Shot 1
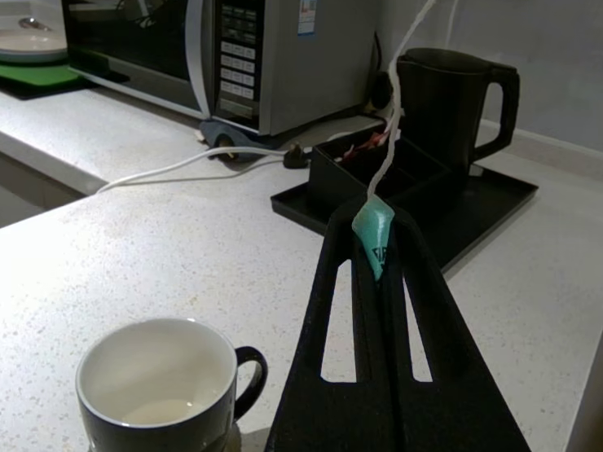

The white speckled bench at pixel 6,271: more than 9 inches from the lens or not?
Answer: yes
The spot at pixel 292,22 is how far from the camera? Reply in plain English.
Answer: Estimated at 31.7 inches.
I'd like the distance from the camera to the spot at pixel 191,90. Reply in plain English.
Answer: Somewhere near 35.2 inches.
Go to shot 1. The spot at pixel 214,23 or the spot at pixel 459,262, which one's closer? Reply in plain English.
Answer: The spot at pixel 459,262 is closest.
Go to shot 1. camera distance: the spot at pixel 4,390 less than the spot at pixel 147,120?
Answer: yes
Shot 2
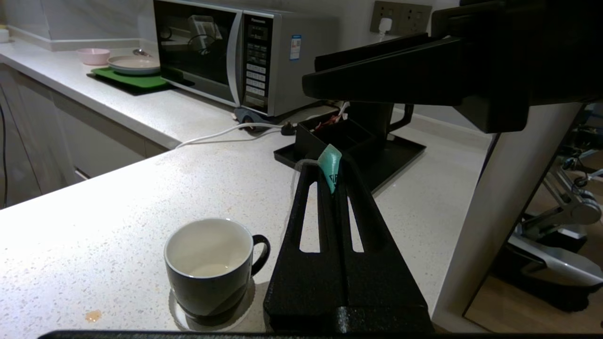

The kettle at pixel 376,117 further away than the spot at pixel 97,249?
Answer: yes
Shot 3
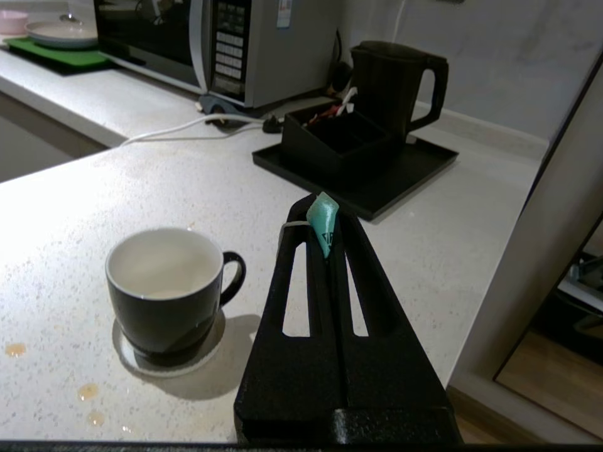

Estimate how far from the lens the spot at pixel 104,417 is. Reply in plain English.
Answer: The spot at pixel 104,417 sits about 12.2 inches away.
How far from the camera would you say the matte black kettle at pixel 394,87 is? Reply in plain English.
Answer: I'd say 28.8 inches.
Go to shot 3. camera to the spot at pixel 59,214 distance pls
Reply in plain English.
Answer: The spot at pixel 59,214 sits about 19.9 inches away.
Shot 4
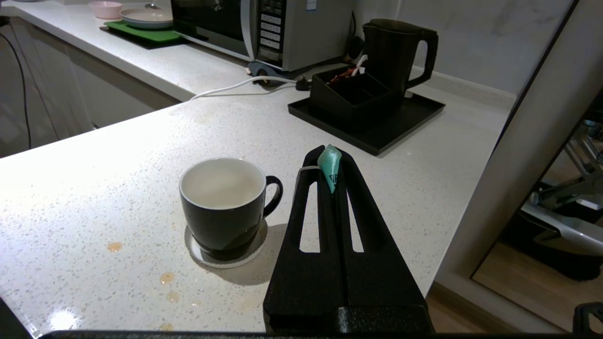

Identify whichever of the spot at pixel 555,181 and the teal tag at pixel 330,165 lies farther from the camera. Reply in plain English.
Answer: My answer is the spot at pixel 555,181.
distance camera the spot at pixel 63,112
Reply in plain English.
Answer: It's roughly 59.3 inches from the lens.
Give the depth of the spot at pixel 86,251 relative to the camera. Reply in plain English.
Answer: 13.9 inches.
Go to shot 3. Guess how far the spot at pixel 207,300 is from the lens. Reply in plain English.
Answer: The spot at pixel 207,300 sits about 12.8 inches away.
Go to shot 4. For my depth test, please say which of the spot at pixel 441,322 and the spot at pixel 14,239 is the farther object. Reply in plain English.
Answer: The spot at pixel 441,322, I'd say.
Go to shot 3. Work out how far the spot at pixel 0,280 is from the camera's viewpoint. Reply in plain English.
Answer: About 15.9 inches from the camera.
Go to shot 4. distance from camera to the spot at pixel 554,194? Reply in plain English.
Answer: About 63.7 inches from the camera.
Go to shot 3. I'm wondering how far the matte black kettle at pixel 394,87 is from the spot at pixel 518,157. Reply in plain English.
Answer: ~14.5 inches
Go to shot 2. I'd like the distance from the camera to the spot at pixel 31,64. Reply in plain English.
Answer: I'd say 45.3 inches.
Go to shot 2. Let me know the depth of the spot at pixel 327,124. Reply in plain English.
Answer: About 27.4 inches.
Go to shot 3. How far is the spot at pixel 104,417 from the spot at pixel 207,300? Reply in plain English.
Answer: Looks like 4.7 inches.
